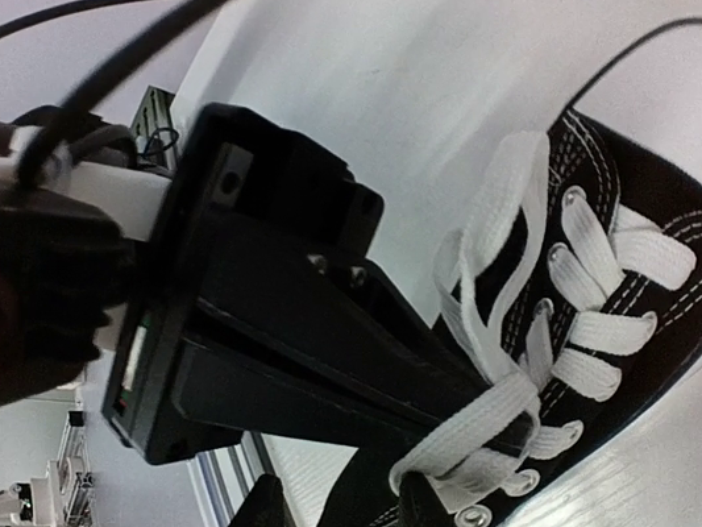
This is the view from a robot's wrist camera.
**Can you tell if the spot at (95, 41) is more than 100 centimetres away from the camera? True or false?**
false

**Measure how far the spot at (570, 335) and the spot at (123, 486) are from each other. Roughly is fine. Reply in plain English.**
The actual distance between the spot at (570, 335) and the spot at (123, 486) is close to 57 centimetres.

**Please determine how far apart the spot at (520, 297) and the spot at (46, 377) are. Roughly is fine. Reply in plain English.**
Between the spot at (520, 297) and the spot at (46, 377), the distance is 12 centimetres.

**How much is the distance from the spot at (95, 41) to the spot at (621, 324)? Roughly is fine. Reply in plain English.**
Straight-line distance, the spot at (95, 41) to the spot at (621, 324): 61 centimetres.

